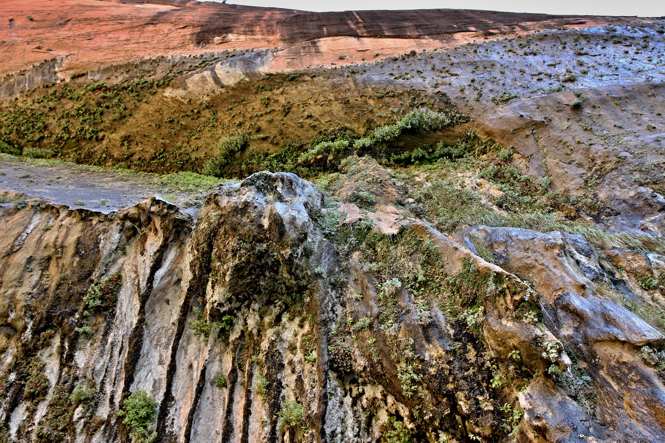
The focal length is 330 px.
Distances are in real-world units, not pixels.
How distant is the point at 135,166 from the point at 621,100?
55.4 feet

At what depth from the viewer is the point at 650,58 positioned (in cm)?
1251

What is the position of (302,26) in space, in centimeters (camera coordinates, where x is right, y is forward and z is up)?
(-145, 1588, 927)

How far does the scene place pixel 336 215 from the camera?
7.76 meters

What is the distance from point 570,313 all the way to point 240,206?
19.4ft

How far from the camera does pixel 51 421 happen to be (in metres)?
5.61

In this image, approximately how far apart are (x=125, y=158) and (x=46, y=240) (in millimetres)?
6590

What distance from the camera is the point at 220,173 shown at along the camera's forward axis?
12219 millimetres

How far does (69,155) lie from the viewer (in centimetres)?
1284

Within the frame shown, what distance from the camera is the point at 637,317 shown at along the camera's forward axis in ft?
16.4

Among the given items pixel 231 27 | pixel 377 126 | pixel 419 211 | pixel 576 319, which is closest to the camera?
pixel 576 319

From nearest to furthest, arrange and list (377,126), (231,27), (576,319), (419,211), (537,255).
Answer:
(576,319), (537,255), (419,211), (377,126), (231,27)

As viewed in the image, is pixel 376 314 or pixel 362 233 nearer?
pixel 376 314

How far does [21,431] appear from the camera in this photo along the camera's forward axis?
5.58 m

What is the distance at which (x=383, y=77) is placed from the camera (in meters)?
13.1

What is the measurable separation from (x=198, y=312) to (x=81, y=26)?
1771 cm

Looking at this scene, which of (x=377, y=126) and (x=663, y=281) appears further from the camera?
(x=377, y=126)

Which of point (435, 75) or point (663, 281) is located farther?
point (435, 75)

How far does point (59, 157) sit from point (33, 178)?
3586 mm

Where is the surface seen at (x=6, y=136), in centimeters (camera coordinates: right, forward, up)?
(-1296, 1328, 340)

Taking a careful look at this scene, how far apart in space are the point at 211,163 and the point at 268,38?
7.00 m

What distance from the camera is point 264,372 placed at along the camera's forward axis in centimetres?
596

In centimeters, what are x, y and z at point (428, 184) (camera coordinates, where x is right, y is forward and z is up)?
(295, 1030, 115)
